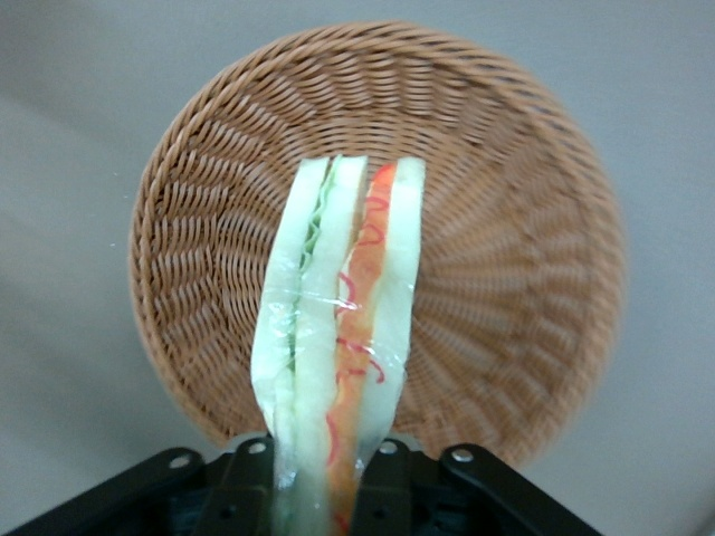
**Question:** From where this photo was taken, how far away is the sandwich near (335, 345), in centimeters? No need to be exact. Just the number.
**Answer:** 13

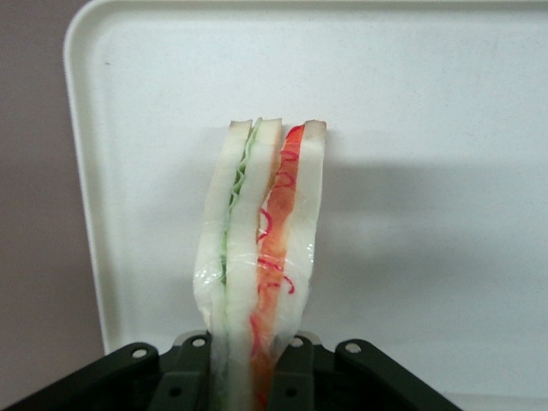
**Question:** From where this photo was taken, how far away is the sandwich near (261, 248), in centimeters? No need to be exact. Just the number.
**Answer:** 13

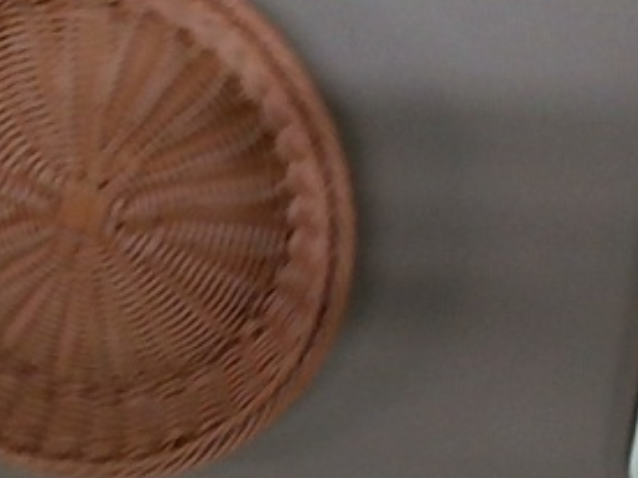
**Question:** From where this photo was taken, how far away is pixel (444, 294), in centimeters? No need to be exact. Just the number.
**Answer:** 50

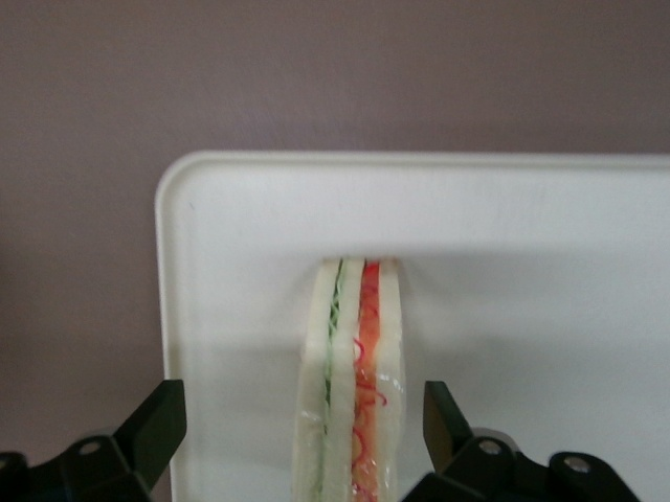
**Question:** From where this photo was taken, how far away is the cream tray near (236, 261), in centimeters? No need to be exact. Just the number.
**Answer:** 26

